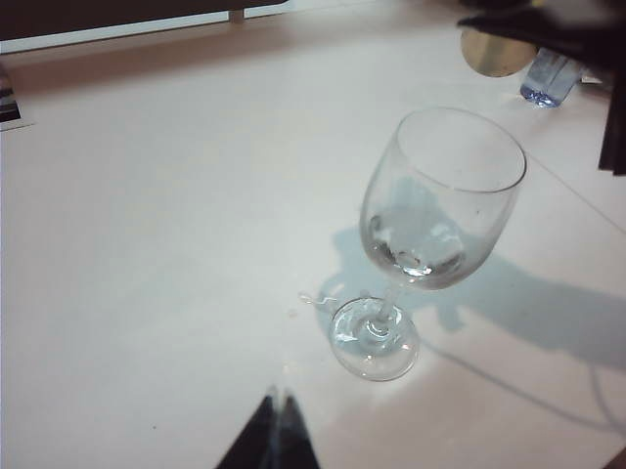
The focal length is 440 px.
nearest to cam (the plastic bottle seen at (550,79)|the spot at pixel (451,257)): the spot at pixel (451,257)
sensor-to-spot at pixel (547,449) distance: 12.8 inches
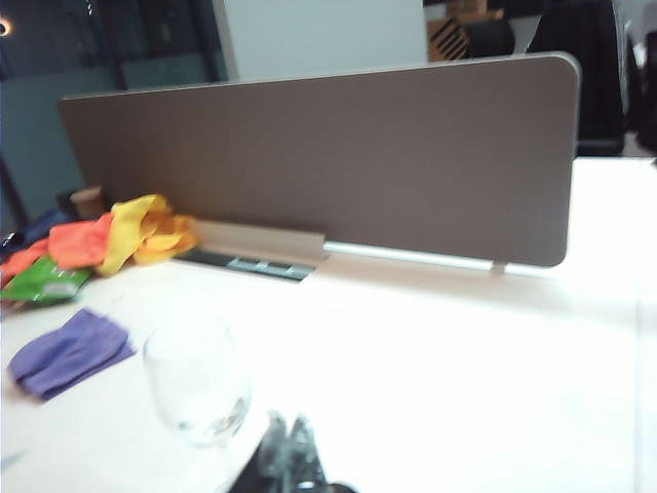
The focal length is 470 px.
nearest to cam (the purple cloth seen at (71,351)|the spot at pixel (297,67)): the purple cloth seen at (71,351)
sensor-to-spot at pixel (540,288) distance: 28.8 inches
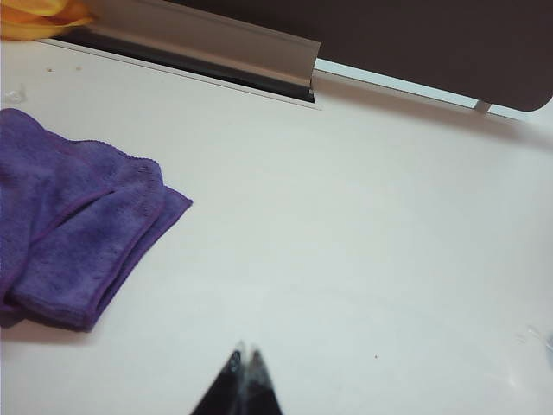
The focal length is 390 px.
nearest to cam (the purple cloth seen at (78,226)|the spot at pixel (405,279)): the purple cloth seen at (78,226)
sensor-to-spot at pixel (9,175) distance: 10.0 inches
